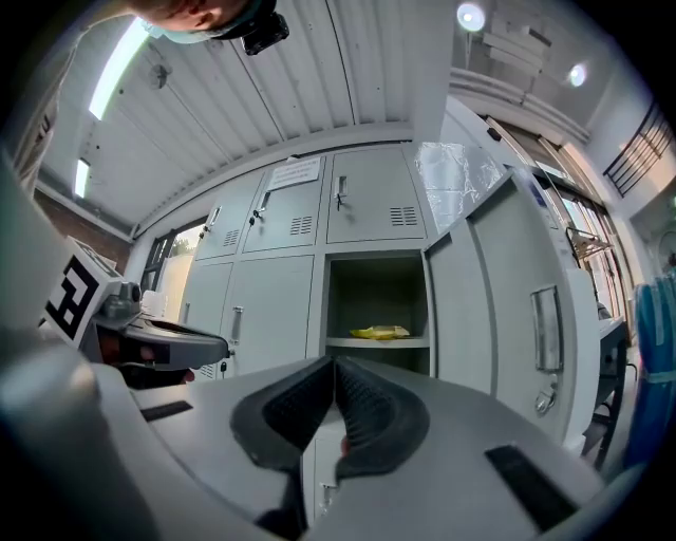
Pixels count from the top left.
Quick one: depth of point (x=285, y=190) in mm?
~529 mm

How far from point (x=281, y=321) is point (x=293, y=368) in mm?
~310 mm

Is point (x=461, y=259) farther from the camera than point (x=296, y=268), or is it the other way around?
point (x=296, y=268)

